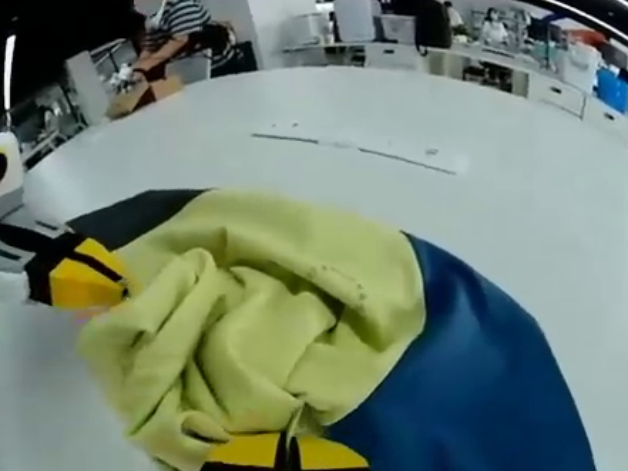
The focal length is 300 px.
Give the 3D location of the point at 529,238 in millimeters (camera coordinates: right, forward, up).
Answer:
(181, 209, 7)

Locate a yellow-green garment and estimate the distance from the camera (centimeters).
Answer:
(269, 316), 14.5 centimeters

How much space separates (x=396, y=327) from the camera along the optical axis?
14.6 centimetres

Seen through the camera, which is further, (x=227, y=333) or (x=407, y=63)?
(x=407, y=63)

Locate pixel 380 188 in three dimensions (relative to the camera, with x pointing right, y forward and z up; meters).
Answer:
(0.062, 0.275, 0.045)

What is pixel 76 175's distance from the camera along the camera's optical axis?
541 mm

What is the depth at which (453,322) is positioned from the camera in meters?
0.15

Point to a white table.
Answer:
(553,167)

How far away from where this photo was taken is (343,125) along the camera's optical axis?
41.1 centimetres

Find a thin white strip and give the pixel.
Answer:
[360, 147]

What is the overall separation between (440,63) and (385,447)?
2759 mm

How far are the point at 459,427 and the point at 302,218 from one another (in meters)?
0.16

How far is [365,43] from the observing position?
1.91m

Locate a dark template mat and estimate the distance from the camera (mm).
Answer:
(484,407), 113 mm

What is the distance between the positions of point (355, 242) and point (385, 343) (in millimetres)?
70

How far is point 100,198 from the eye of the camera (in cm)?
38.0

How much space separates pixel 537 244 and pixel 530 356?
0.11 meters

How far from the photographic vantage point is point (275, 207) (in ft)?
0.73

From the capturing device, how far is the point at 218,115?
0.57 meters

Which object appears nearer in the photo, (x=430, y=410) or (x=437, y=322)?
(x=430, y=410)

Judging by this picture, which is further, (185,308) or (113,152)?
(113,152)
